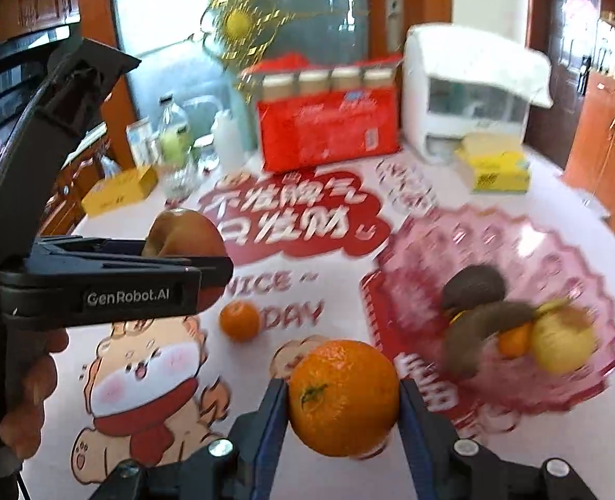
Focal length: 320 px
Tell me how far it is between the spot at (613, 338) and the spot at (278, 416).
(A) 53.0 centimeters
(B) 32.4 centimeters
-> B
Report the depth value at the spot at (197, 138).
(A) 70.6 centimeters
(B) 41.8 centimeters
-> A
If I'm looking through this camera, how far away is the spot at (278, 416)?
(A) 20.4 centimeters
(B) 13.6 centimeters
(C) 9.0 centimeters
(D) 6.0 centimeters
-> C
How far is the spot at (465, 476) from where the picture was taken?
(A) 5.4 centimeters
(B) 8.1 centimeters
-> A
